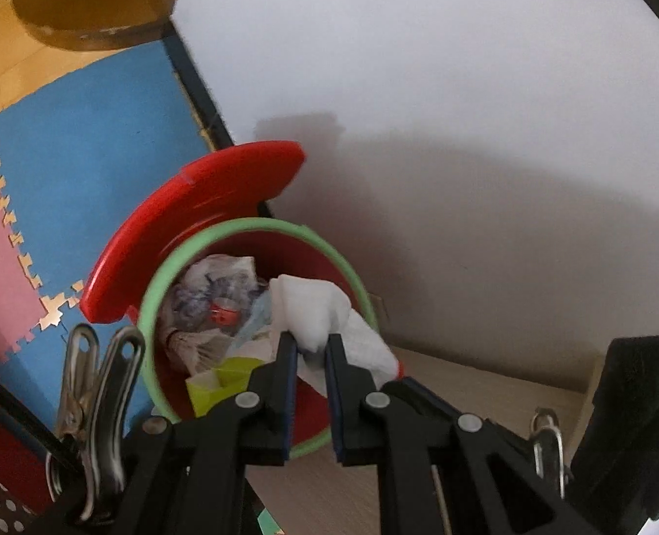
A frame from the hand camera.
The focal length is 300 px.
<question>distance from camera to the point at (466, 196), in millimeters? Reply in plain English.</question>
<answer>From the viewpoint of this photo, the point at (466, 196) is 275 millimeters away.</answer>
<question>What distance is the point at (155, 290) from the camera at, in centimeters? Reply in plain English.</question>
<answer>The point at (155, 290) sits 20.4 centimeters from the camera.</answer>
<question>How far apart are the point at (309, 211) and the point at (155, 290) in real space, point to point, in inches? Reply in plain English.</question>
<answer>The segment joining the point at (309, 211) and the point at (155, 290) has a length of 12.8 inches.</answer>
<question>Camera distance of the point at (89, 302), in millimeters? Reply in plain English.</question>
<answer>The camera sees the point at (89, 302) at a depth of 190 millimeters.</answer>
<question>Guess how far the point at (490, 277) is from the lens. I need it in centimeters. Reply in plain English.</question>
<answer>From the lens, the point at (490, 277) is about 30.0 centimeters away.</answer>
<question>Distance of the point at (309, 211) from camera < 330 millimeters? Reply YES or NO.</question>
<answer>NO</answer>
